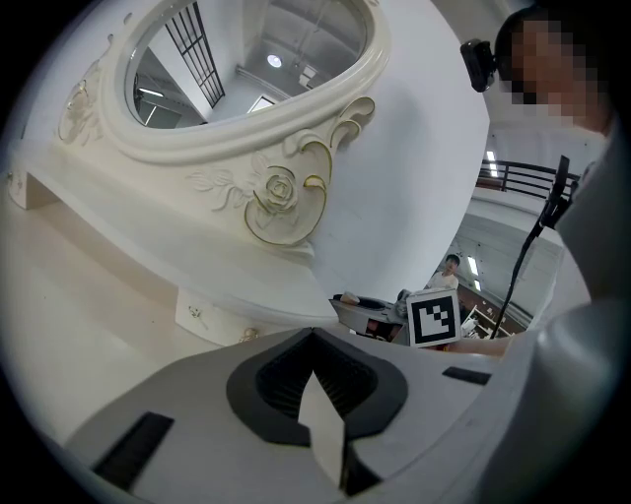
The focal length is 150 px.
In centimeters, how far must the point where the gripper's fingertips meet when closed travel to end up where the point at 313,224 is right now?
16.9

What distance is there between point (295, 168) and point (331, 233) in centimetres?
15.2

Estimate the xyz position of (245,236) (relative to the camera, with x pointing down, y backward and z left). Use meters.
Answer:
(-0.022, -0.217, 0.109)

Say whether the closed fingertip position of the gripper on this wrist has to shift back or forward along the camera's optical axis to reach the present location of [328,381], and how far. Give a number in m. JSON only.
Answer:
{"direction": "back", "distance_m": 0.033}

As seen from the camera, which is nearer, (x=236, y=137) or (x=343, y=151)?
(x=236, y=137)

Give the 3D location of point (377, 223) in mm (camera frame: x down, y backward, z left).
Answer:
(-66, -341, -149)

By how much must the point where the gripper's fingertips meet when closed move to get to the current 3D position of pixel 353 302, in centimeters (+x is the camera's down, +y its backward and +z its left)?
(3.4, -12.9, -5.6)

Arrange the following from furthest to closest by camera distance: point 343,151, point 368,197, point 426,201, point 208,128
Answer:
point 426,201 > point 368,197 > point 343,151 > point 208,128

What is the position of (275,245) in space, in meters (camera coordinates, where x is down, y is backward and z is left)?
(-0.009, -0.239, 0.065)

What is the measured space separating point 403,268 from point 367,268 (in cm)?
15.5

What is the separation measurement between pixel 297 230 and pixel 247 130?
16.6cm

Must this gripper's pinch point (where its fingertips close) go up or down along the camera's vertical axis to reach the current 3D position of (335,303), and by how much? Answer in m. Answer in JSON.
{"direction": "down", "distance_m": 0.034}

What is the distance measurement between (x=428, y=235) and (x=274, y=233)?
0.481 metres

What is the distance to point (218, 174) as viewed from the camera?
178mm

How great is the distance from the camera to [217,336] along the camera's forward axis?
132 mm

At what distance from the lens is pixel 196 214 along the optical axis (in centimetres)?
18.3

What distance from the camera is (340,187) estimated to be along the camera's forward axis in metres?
0.282

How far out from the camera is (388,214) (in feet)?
1.122

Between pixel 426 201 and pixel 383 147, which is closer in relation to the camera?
pixel 383 147

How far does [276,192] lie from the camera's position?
19.5 cm

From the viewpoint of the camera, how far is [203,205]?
0.184m

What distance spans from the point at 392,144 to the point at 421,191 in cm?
16.1

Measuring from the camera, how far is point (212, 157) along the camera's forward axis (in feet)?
0.532

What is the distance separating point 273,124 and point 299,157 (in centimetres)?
6.0

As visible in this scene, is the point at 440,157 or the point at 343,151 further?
the point at 440,157

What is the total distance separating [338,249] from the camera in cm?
33.2

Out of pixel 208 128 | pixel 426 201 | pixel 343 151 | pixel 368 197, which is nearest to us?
pixel 208 128
